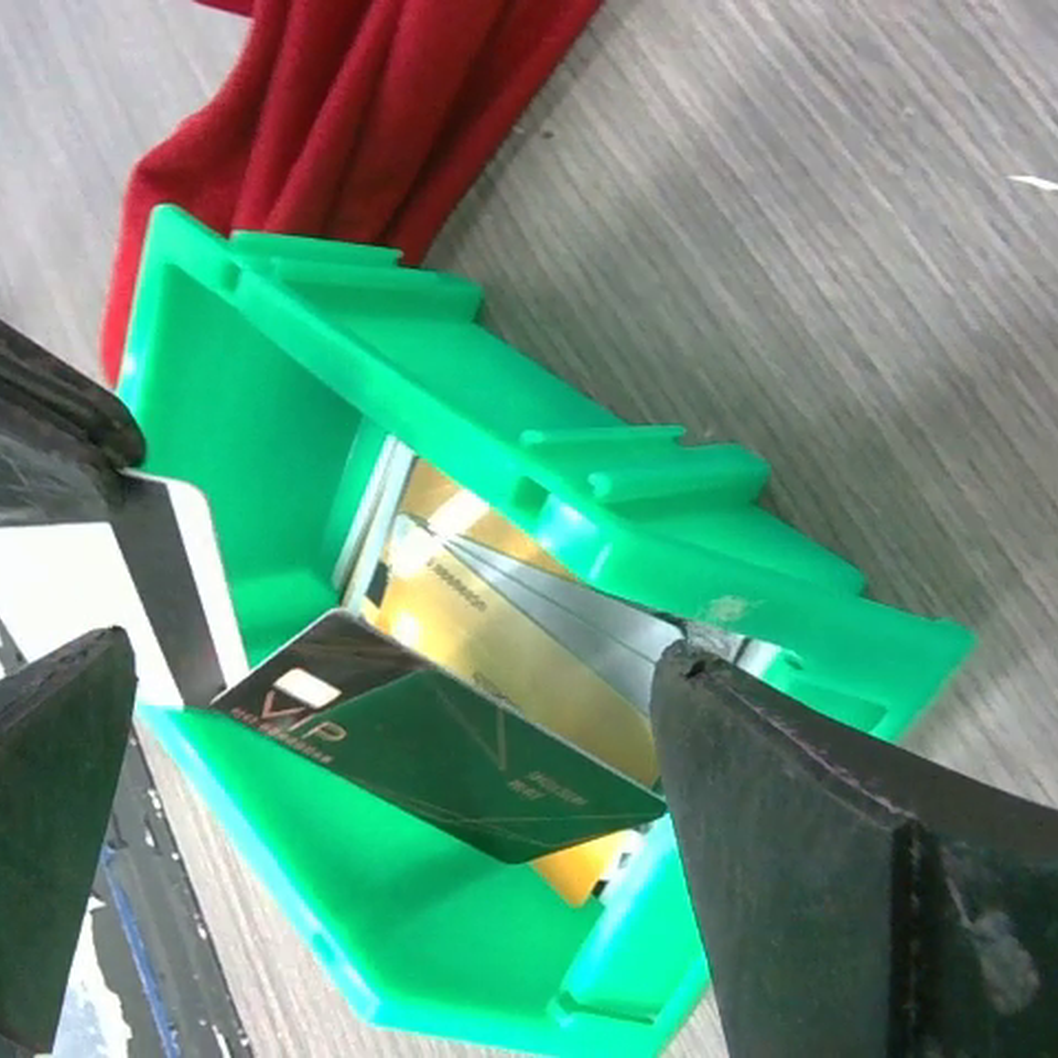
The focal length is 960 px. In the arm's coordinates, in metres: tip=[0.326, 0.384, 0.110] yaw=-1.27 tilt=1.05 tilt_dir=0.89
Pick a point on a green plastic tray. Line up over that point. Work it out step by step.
Green plastic tray: pixel (311, 351)
Where the gripper would land: (620, 610)
Offset right in the picture ≈ -0.036 m
Offset up in the picture ≈ 0.051 m
Picture right, in the arm's axes = (cos(yaw), sin(yaw)) = (cos(-1.27), sin(-1.27)) = (0.296, -0.955)
Picture up, in the arm's axes = (-sin(yaw), cos(yaw)) = (0.955, 0.296)
Move = offset right · picture right + offset up · picture up = -0.036 · (0.296, -0.955) + 0.051 · (0.955, 0.296) = (0.038, 0.049) m
New position = tip + move = (0.326, 0.384) + (0.038, 0.049) = (0.364, 0.433) m
Distance to move = √(0.038² + 0.049²) = 0.062 m
Lined up before the move (within 0.02 m)? 0.062 ≥ 0.02, so no
